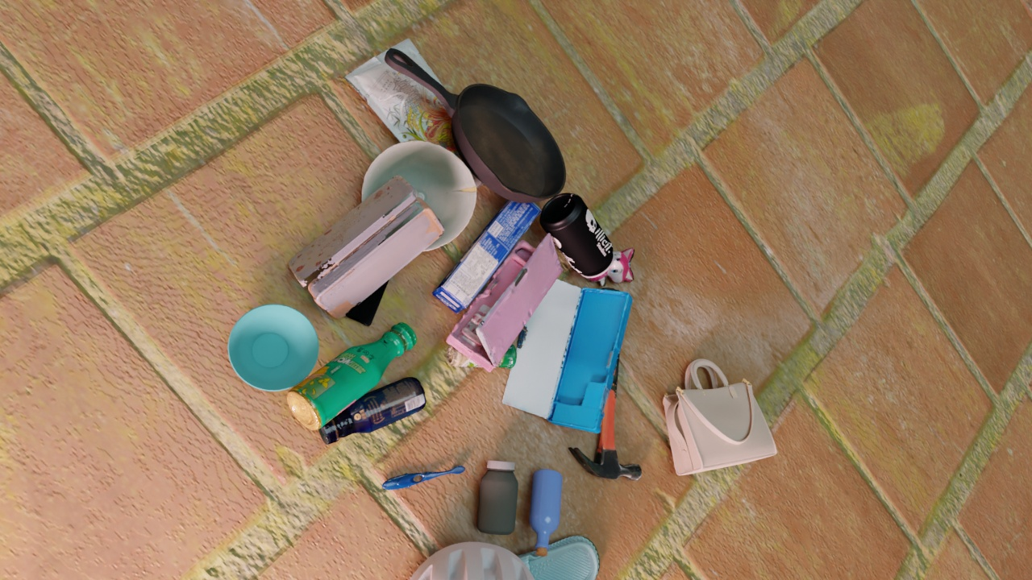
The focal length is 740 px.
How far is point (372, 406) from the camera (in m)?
1.06
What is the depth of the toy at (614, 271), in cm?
132.3
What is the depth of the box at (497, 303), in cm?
117.0
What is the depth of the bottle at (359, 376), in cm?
107.4
